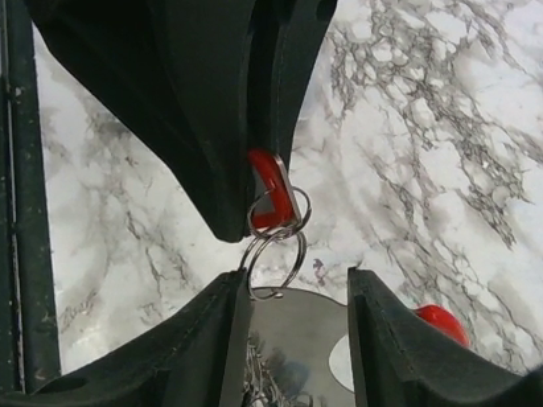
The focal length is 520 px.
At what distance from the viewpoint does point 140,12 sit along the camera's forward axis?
119mm

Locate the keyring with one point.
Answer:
[271,190]

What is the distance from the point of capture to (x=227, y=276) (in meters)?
0.14

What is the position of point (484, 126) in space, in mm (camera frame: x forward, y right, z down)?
(511, 216, -79)

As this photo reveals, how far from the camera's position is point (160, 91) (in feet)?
0.42

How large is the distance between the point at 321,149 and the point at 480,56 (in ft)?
0.75

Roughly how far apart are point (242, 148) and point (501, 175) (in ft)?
1.37

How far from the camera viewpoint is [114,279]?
429 mm

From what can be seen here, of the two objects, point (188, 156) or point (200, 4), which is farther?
point (188, 156)

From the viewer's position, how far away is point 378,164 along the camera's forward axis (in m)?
0.49

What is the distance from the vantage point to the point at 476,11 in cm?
60.7

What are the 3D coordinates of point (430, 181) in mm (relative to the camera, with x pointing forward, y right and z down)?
(475, 149, -20)

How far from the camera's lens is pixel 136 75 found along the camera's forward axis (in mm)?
126

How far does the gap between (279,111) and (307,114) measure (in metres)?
0.40

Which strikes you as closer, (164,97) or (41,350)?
(164,97)

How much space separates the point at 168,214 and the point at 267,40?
36.5cm

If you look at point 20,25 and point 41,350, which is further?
point 20,25

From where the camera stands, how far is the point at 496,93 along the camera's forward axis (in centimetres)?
53.6
